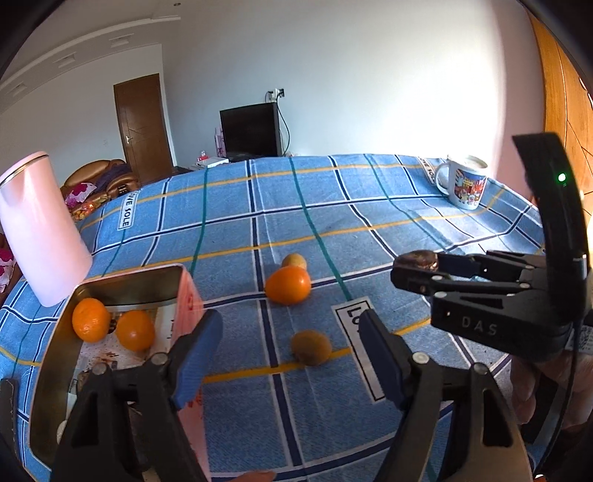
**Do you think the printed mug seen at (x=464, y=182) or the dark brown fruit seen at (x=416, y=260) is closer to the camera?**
The dark brown fruit.

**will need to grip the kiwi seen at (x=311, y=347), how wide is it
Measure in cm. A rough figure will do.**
3 centimeters.

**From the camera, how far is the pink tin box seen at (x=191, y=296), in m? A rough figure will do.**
0.17 meters.

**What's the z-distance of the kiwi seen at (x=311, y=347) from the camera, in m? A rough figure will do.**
0.14 meters.

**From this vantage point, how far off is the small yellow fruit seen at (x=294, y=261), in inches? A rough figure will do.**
9 inches.

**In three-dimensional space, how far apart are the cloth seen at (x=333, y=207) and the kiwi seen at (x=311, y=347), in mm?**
250 millimeters.

